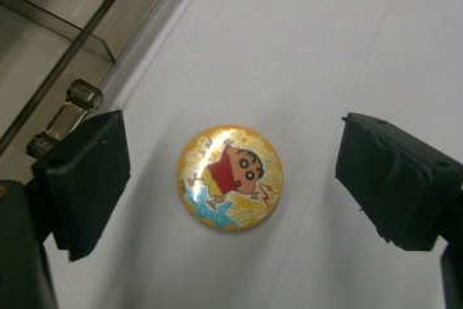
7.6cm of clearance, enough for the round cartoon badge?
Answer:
yep
